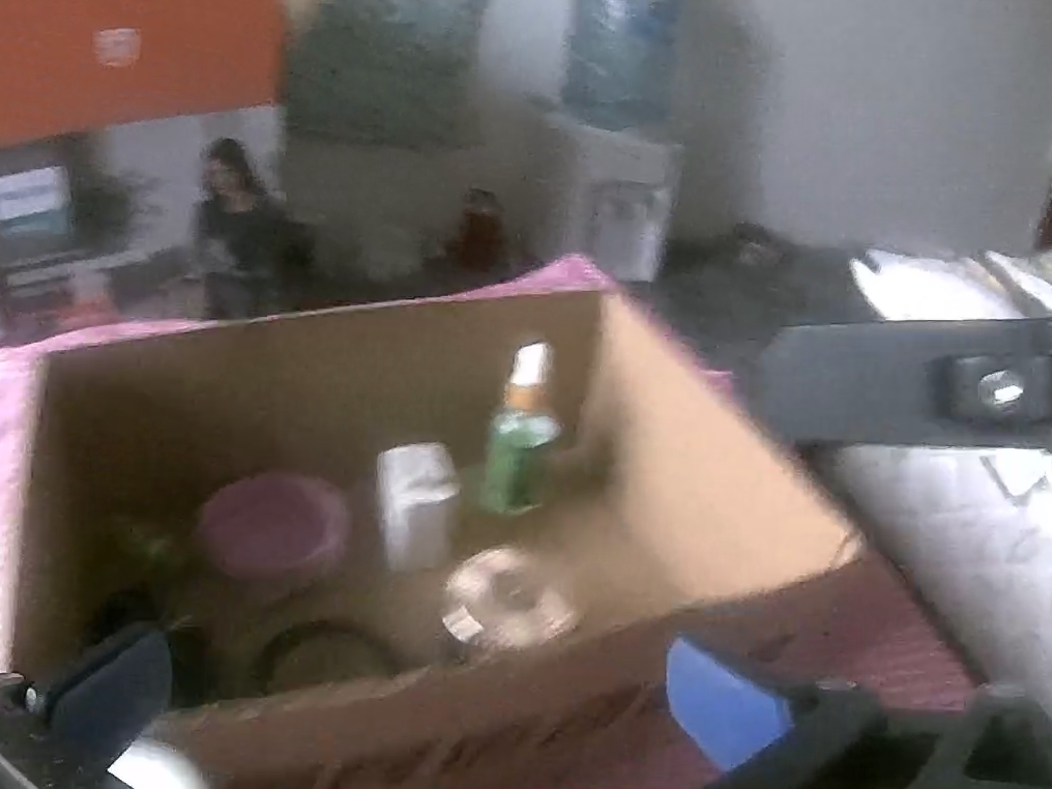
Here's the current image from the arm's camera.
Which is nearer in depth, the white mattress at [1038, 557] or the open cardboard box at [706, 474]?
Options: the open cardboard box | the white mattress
the open cardboard box
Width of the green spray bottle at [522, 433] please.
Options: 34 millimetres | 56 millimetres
34 millimetres
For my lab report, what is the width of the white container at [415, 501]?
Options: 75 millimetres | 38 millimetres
38 millimetres
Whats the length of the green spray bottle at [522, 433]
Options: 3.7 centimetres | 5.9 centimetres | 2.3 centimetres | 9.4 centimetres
9.4 centimetres
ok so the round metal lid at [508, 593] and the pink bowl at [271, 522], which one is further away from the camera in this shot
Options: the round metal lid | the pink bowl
the pink bowl
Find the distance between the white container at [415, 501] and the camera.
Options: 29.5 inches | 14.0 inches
14.0 inches
